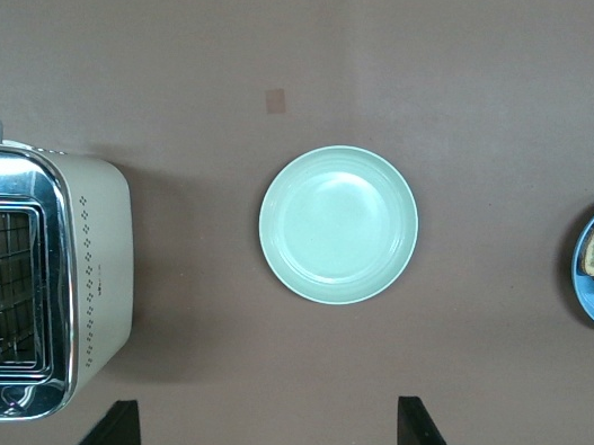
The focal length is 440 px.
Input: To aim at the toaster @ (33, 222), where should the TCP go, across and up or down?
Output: That's 216 mm to the left and 62 mm up.
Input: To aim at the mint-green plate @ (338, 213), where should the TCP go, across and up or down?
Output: That's 60 mm to the right and 66 mm up.
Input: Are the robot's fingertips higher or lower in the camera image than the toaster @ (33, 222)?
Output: In the camera image, the robot's fingertips appear lower than the toaster @ (33, 222).
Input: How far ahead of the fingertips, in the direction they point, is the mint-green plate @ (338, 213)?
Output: Around 402 mm to go.
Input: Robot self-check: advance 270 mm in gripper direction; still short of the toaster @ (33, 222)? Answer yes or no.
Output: No
